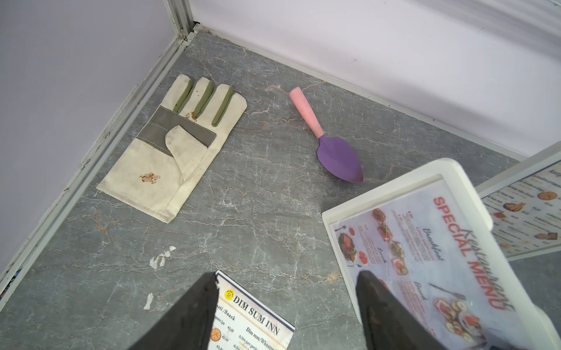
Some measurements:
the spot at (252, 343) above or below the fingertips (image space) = below
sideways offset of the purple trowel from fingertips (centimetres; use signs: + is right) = 10.7
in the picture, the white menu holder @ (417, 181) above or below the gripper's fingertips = above
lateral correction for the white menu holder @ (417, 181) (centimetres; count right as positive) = 14.9
